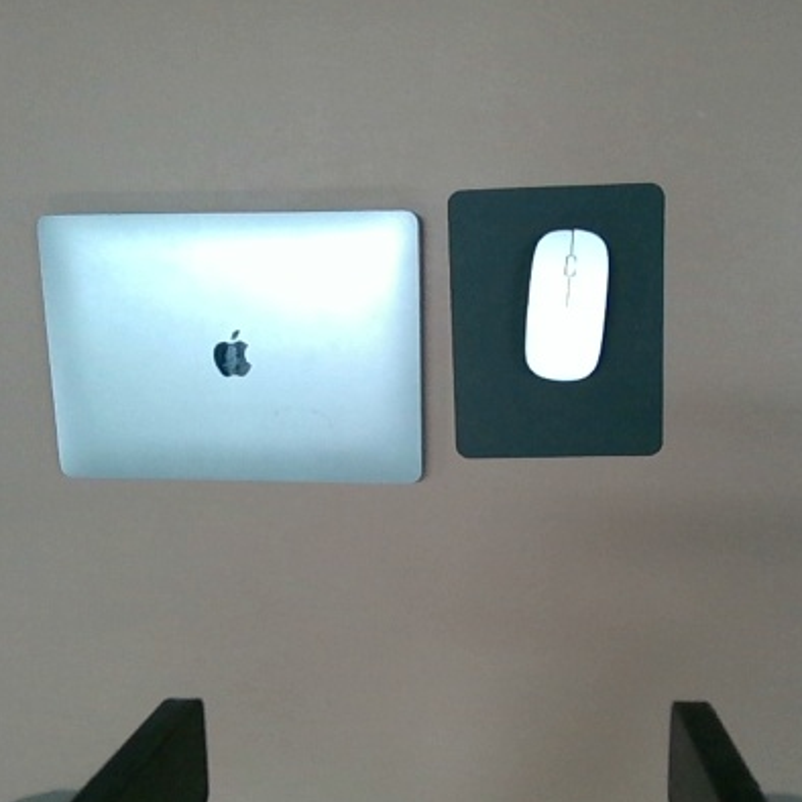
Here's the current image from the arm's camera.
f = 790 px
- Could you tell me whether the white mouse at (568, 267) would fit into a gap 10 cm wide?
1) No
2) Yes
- 2) Yes
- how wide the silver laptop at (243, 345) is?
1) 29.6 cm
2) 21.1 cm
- 2) 21.1 cm
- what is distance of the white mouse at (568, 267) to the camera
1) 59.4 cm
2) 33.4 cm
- 1) 59.4 cm
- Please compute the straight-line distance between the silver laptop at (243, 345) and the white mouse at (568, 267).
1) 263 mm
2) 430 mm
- 1) 263 mm
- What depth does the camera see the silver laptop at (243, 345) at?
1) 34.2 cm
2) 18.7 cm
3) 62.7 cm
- 3) 62.7 cm
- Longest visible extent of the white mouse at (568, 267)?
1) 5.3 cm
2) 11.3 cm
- 2) 11.3 cm
